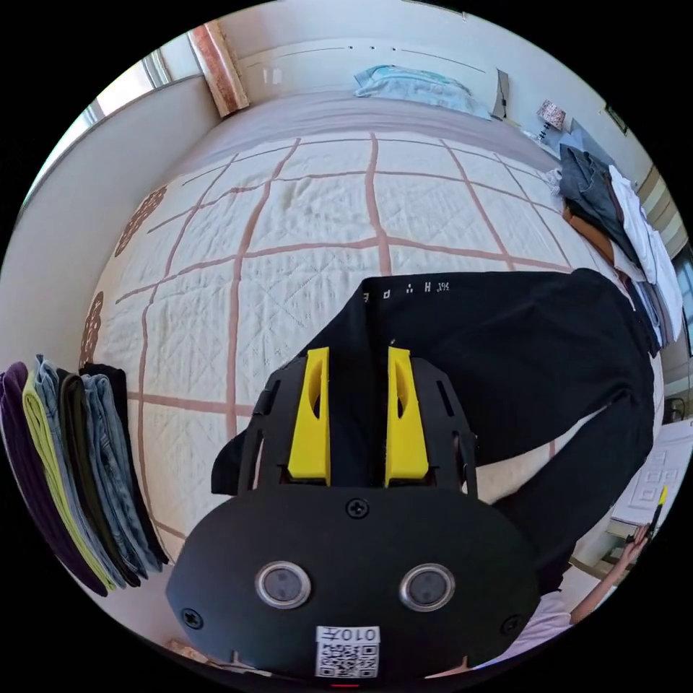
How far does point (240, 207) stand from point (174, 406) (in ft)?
1.055

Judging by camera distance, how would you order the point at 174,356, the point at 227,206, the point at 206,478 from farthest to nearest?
the point at 227,206, the point at 174,356, the point at 206,478

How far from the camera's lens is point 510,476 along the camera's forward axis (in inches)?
5.87

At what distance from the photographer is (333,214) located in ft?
0.782

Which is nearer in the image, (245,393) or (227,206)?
(245,393)

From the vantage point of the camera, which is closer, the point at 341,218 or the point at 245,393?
the point at 245,393

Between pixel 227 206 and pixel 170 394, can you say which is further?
pixel 227 206

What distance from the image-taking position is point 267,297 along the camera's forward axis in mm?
214

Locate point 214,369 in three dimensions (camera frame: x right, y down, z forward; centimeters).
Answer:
(-15.1, 1.8, 20.0)

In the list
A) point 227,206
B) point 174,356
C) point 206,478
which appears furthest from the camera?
point 227,206

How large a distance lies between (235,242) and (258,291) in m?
0.106

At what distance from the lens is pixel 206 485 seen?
6.56 inches

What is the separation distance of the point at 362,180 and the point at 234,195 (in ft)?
0.770

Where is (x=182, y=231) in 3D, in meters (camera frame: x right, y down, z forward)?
(-0.314, -0.232, 0.264)

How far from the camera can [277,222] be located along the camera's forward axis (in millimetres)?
241

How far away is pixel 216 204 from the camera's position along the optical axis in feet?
0.894

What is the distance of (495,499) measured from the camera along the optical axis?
0.144 meters

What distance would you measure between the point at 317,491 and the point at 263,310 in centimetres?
20.2

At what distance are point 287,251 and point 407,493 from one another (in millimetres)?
260

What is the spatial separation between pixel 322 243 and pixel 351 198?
0.334 ft

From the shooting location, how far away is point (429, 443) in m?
0.069

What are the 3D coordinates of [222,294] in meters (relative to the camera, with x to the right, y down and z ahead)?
(-0.157, -0.073, 0.220)

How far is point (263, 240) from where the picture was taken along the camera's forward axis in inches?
9.24
